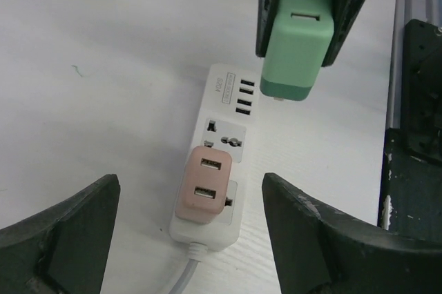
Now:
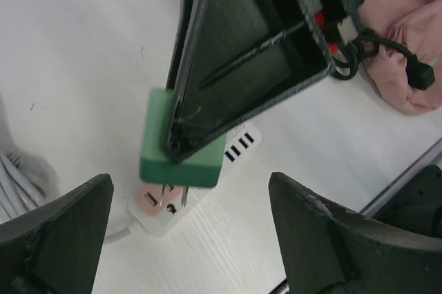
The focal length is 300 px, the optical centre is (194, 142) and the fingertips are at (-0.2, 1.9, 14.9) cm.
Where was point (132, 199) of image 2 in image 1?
[173, 220]
